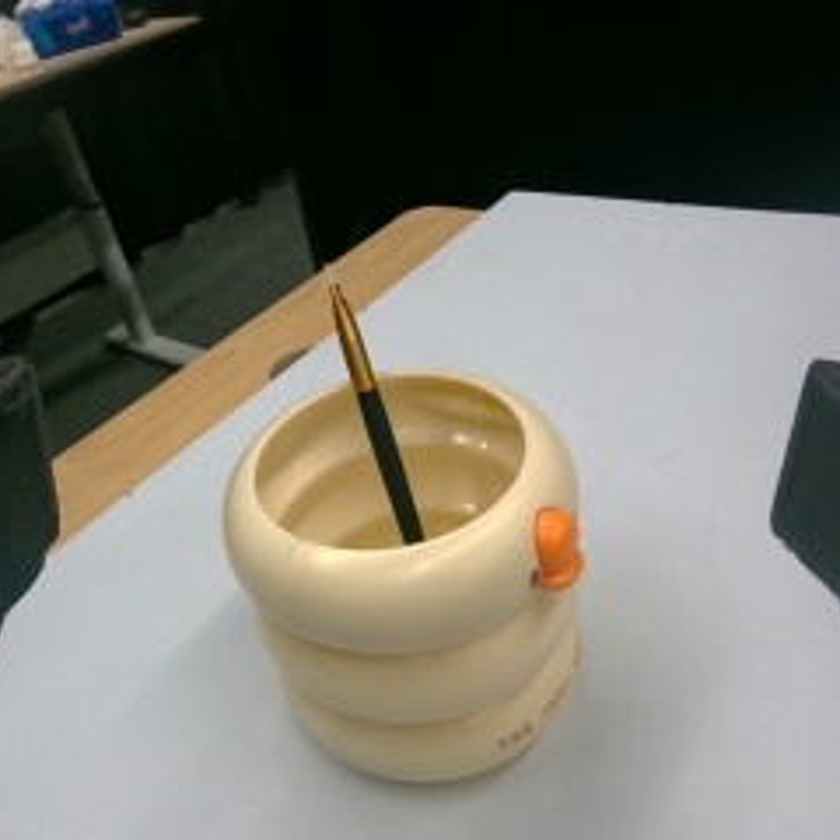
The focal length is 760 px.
the holder longest dimension - 12.7cm
breadth of the holder - 8.9cm
